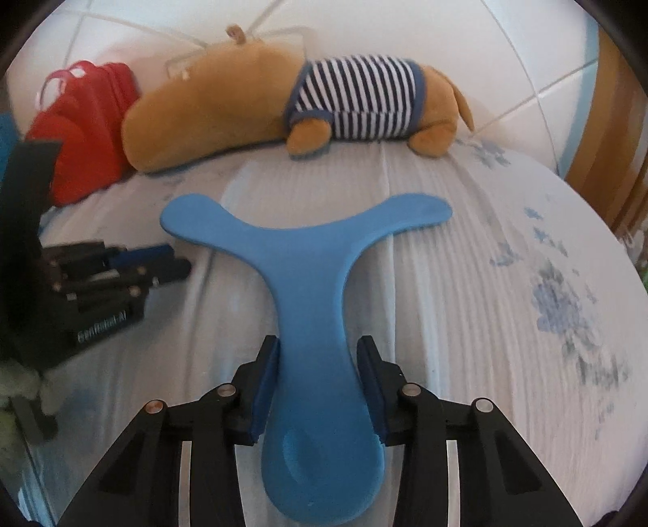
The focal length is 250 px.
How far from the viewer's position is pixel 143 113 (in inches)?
8.22

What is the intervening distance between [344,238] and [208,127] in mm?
217

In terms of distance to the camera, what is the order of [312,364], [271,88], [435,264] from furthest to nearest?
[271,88]
[435,264]
[312,364]

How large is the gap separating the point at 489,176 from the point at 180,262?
1.162ft

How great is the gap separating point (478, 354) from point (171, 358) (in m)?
0.20

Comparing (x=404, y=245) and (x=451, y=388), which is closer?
(x=451, y=388)

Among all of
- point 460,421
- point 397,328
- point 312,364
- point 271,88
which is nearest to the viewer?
point 460,421

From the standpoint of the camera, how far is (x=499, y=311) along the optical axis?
0.473 ft

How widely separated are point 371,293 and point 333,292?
32mm

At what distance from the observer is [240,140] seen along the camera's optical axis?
26.8cm

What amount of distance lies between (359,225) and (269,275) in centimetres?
7.4

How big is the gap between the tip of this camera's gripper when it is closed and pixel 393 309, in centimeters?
5.4

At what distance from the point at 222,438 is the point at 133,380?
13.3cm

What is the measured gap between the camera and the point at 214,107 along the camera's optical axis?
0.695ft

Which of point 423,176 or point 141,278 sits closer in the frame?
point 141,278

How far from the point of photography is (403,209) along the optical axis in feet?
0.62

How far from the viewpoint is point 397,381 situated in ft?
0.28

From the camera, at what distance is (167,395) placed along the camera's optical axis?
0.414ft

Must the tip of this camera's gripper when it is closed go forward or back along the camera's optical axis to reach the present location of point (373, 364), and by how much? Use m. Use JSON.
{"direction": "back", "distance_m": 0.032}

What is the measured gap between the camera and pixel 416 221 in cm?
18.4

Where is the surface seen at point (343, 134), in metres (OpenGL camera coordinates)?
(0.030, 0.174, -0.269)

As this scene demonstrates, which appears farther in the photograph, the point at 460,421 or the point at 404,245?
the point at 404,245

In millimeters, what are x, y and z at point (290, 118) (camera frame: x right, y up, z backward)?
(-31, 178, -239)

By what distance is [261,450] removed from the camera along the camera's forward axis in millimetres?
108

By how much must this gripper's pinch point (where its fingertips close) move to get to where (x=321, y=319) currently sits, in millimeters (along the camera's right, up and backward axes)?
(0, 14, -3)

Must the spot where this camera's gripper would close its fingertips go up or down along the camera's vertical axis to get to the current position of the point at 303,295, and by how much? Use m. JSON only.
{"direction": "up", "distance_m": 0.026}

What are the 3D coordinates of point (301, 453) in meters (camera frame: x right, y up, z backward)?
(-0.008, -0.080, -0.093)
